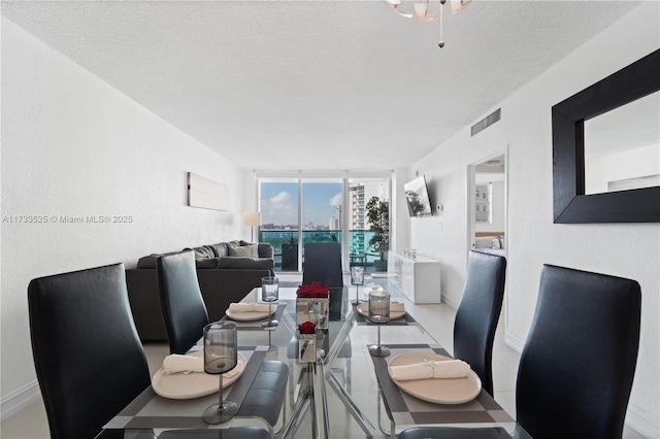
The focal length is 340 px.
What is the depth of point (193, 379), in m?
1.114
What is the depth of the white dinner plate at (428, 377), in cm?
110.4
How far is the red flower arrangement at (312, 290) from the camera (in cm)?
161.5
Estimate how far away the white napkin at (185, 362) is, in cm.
118.7
